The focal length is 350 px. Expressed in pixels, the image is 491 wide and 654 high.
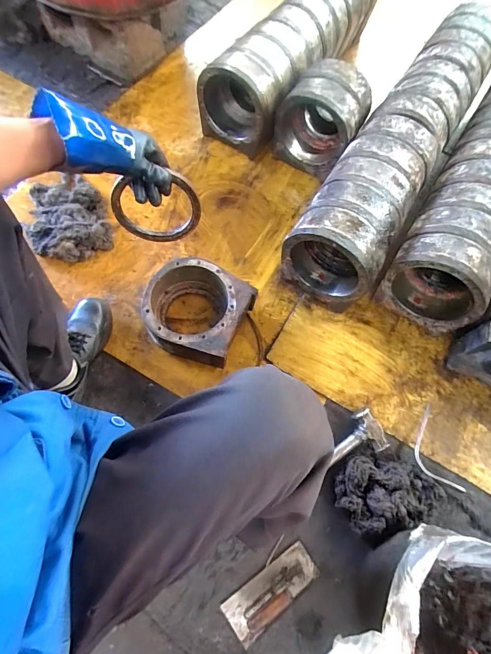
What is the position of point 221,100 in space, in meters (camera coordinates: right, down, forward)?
(-0.066, -0.640, 0.992)

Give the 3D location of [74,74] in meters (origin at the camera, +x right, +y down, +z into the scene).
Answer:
(-0.536, -0.794, 1.101)

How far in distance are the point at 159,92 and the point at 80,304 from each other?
0.721 meters

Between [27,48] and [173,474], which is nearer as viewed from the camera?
[173,474]

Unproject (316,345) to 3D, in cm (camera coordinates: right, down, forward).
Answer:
(18.3, 4.9, 90.8)

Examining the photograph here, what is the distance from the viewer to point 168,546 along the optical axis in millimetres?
313

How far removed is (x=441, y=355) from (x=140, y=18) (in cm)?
119.8

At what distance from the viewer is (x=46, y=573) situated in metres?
0.322

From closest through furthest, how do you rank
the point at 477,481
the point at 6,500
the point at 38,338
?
the point at 6,500 → the point at 38,338 → the point at 477,481

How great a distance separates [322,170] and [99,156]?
746mm

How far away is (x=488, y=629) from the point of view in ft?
2.122

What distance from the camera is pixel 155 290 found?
2.803ft

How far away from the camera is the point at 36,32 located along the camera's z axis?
1.068 m

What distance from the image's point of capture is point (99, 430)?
0.477m

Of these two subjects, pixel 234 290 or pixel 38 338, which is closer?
pixel 38 338

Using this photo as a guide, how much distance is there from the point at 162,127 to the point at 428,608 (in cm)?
137.5

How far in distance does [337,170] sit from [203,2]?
34.76 inches

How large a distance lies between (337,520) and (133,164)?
77.9 centimetres

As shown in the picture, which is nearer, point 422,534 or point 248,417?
point 248,417

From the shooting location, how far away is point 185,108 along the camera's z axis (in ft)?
3.609

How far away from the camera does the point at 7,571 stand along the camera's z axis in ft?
0.879

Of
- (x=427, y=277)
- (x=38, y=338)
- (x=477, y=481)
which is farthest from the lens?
(x=427, y=277)

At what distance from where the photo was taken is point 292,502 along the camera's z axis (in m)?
0.364
